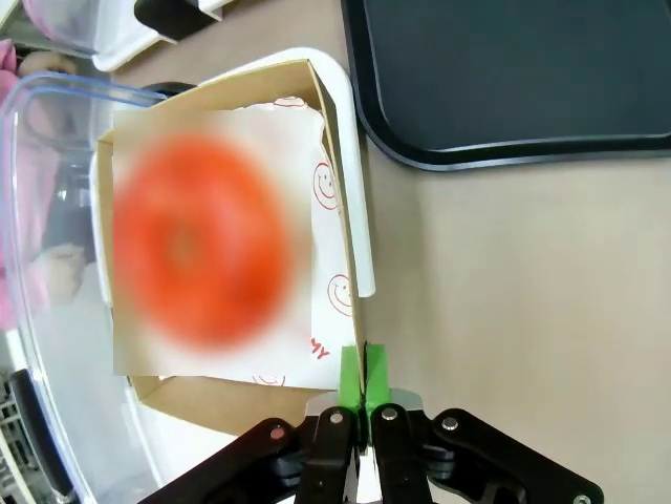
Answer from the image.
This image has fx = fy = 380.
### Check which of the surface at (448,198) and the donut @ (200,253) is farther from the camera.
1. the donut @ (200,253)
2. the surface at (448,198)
2.

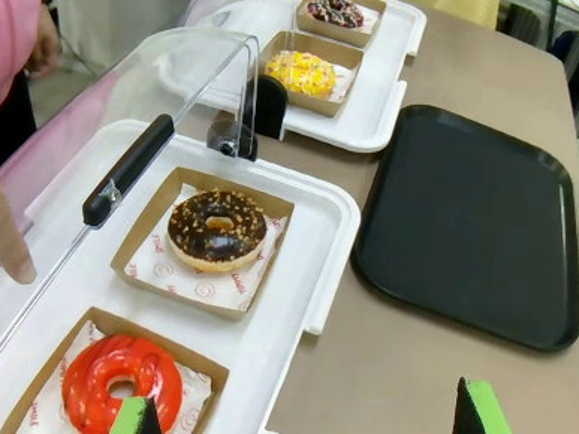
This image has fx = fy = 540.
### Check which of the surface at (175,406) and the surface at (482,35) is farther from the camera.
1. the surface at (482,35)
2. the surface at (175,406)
1.

